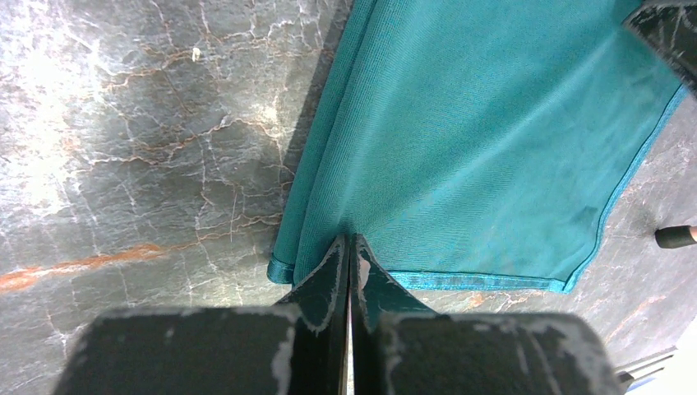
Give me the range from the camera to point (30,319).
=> Depth: 107 mm.
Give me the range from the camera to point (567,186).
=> Depth: 218 mm.
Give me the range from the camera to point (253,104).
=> Depth: 112 mm.
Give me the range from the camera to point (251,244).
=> Depth: 133 mm.
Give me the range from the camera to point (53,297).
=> Depth: 108 mm.
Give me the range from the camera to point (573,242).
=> Depth: 248 mm.
